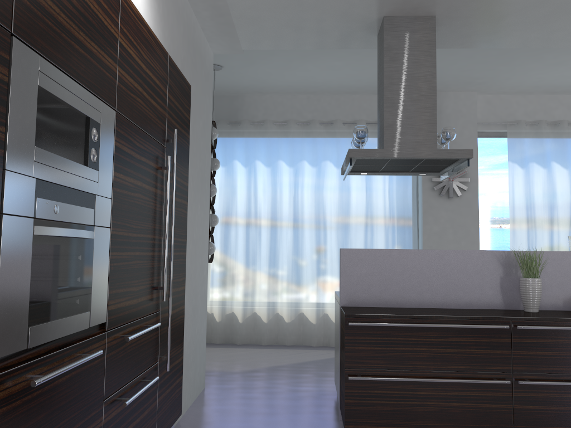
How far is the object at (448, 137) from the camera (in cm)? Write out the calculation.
Edge pixels: (448, 127), (448, 149)
Physical size ≈ 18.6 cm
Size in pixels = 149 − 127 = 22 px
Focal length ≈ 490 px
Distance from the camera = focal length × physical size ÷ size in pixels = 490 × 18.6 ÷ 22 = 414.3 cm
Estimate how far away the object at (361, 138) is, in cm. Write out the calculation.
Edge pixels: (361, 125), (359, 148)
Physical size ≈ 19.5 cm
Size in pixels = √((361 − 359)² + (148 − 125)²) = 23 px
Distance from the camera = focal length × physical size ÷ size in pixels = 490 × 19.5 ÷ 23 = 415.4 cm
